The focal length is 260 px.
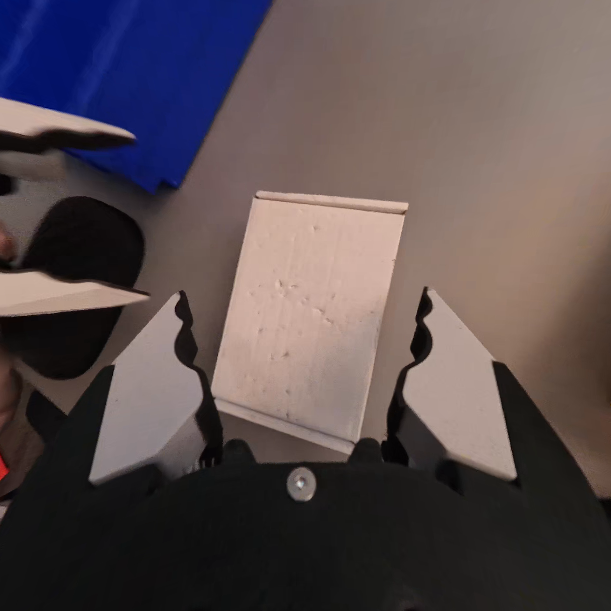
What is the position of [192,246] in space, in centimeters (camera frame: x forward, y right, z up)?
(25.2, -11.1, 5.8)

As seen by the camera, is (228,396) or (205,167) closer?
(228,396)

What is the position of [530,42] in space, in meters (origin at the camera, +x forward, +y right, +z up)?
(0.201, 0.176, 0.206)

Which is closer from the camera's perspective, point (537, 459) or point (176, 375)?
point (537, 459)

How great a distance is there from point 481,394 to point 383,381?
0.140m

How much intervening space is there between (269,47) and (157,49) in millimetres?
123

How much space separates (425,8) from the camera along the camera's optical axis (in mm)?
221

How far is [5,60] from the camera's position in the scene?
248 millimetres

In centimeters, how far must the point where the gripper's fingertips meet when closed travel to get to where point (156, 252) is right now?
18.9

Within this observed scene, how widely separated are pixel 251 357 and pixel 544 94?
296mm

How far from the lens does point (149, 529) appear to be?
44mm

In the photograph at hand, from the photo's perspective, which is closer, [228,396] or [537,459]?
[537,459]

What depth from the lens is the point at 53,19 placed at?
0.258 metres

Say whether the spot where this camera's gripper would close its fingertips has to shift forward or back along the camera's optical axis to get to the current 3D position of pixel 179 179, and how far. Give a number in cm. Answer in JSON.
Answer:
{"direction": "forward", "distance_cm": 10.0}

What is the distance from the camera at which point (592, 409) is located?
17.7cm

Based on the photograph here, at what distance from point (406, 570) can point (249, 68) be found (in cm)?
35.6

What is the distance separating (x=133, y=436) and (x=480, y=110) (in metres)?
0.298

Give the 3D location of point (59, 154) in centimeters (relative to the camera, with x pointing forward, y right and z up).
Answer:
(16.5, -15.8, 9.7)

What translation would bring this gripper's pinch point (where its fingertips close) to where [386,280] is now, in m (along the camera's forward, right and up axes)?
(0.007, 0.052, 0.003)

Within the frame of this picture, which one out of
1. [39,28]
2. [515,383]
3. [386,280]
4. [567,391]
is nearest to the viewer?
[515,383]

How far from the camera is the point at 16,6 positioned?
23.8 centimetres

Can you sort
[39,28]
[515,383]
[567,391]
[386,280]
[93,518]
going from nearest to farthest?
[93,518] < [515,383] < [386,280] < [567,391] < [39,28]

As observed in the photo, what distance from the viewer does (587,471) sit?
0.575ft

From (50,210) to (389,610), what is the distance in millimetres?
391

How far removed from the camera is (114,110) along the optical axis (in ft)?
0.568

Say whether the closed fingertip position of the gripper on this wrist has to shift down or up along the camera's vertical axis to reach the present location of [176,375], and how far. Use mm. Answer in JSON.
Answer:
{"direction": "down", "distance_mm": 35}

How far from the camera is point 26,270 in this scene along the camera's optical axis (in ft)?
0.424
